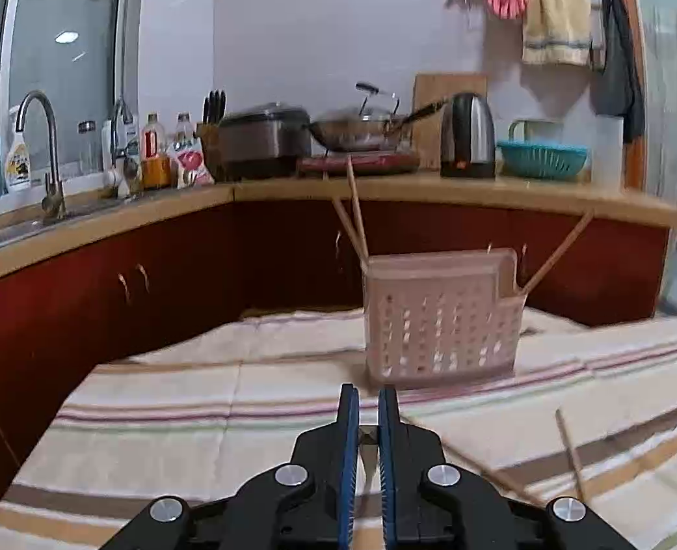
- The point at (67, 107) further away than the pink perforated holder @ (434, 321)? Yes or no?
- yes
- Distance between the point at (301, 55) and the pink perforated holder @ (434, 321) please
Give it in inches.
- It's about 57.1 in.
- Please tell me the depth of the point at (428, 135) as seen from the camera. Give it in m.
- 1.283 m from the camera.
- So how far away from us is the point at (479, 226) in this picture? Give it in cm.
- It's roughly 82.6 cm from the lens.
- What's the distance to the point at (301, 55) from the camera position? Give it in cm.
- I'd say 147.1 cm.
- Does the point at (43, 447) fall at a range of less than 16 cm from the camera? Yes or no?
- no
